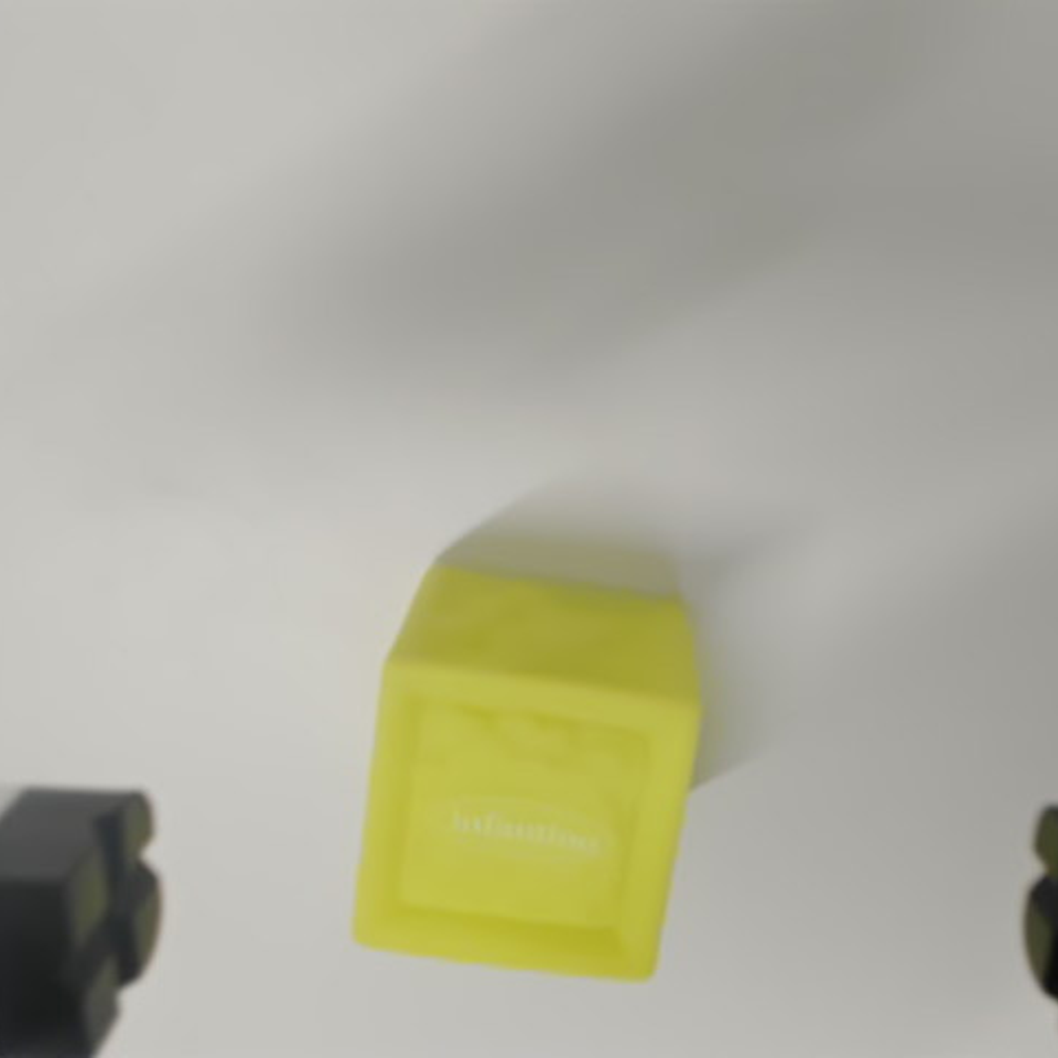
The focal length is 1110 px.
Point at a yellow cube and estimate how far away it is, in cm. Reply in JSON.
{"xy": [538, 699], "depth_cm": 18.7}
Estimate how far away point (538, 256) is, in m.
0.22
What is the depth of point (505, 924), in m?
0.19
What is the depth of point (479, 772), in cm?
18.9
